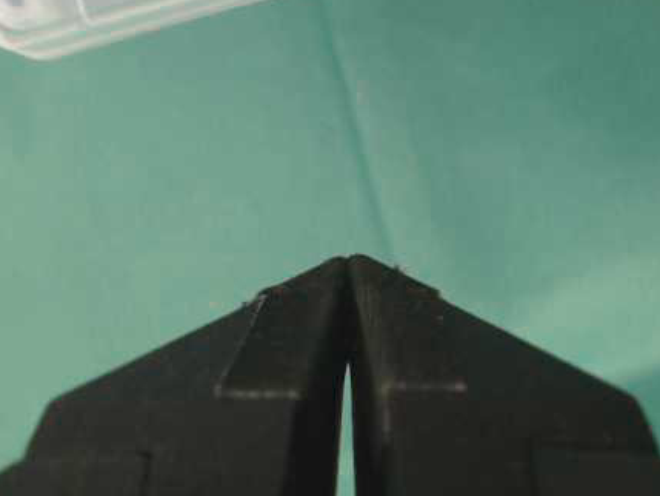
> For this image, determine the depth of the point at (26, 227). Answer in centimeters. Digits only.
32.2
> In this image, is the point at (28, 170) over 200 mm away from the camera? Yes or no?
Yes.
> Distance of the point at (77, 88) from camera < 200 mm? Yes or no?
No.
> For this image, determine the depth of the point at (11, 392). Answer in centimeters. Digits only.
34.0
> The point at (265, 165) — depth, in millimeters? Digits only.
325
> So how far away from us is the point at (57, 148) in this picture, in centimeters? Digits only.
31.6
